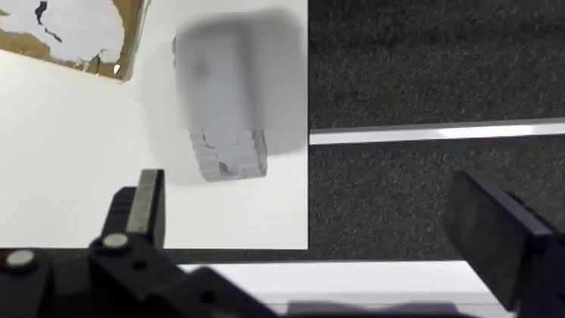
**Question:** From point <92, 165>, how far is point <354, 258>? Measure in meters. Leave out the unit.
**Answer:** 1.18

**Question:** Farther one, point <354, 258> or point <518, 88>?
**Answer:** point <354, 258>

**Question:** When you look at this photo, can you tell me which of the two, point <365, 178> or point <348, 42>, is positioned farther away from the camera that took it?
**Answer:** point <365, 178>

**Question:** what is distance of point <299, 238> to the camera
Measure in meters. Leave out the unit.
**Answer:** 0.55

**Question:** What's the as-the-crow-flies distance from point <299, 238> to point <341, 248>? Measure in meters. Leave out the unit.
**Answer:** 1.02

